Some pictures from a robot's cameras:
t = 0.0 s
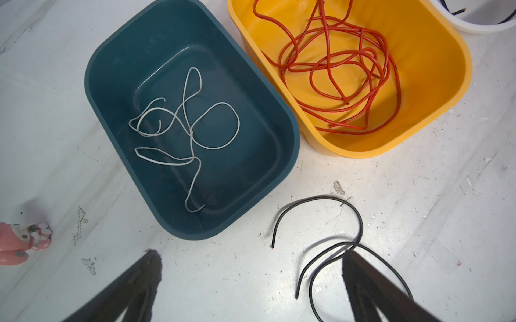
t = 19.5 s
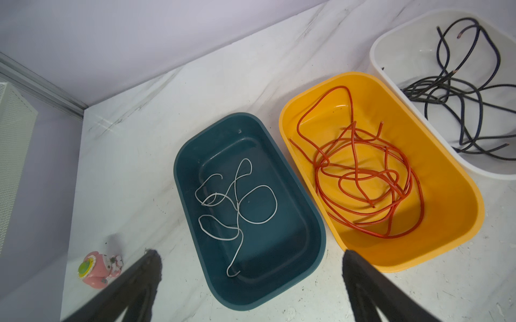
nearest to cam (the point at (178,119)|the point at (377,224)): The point at (377,224).
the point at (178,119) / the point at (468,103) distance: 0.529m.
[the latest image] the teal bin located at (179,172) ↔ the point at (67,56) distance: 0.409m.
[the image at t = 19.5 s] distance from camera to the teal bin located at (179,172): 0.298m.
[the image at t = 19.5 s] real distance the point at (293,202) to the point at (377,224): 0.121m.
